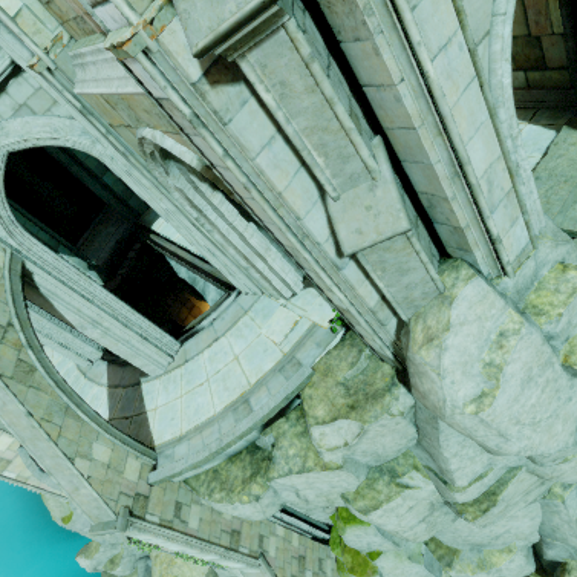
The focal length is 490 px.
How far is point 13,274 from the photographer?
937cm

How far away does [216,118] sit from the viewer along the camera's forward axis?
5.13m

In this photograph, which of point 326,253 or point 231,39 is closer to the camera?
point 231,39

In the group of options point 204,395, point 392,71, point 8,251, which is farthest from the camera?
point 204,395

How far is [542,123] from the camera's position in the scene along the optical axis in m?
10.1

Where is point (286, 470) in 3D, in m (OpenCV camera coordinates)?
(-0.04, 3.70, 9.47)

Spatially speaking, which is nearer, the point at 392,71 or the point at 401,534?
the point at 392,71

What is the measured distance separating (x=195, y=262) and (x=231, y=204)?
224 inches

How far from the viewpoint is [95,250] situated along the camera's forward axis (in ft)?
64.2

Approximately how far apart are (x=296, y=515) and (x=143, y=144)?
1123cm

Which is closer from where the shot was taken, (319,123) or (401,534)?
(319,123)

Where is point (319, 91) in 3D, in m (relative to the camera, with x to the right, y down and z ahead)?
(0.27, -1.78, 4.83)

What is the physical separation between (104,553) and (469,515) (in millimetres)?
23935

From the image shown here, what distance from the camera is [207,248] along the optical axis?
10998 mm

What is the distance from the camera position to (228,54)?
14.6 feet

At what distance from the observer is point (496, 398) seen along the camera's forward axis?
6.23 metres

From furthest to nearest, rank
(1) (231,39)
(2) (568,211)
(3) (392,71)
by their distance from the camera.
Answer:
(2) (568,211) → (3) (392,71) → (1) (231,39)

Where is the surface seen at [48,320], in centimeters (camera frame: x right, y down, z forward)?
(-665, 94, 1335)

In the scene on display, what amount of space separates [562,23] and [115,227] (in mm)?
15964

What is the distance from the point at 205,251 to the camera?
36.6 ft

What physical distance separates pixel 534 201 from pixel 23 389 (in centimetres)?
879

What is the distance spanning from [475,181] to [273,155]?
216 cm

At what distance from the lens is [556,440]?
22.1 feet
